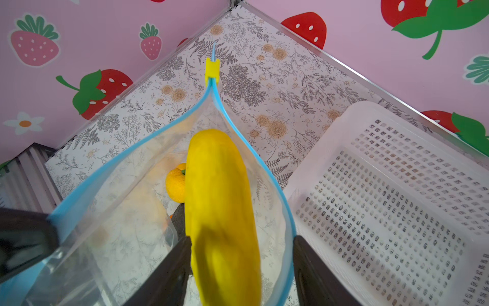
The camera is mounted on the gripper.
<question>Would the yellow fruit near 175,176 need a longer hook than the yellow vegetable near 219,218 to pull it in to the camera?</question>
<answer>Yes</answer>
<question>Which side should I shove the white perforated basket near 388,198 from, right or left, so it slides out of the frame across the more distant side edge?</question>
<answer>Right</answer>
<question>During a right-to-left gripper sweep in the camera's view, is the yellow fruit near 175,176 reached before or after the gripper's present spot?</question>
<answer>After</answer>
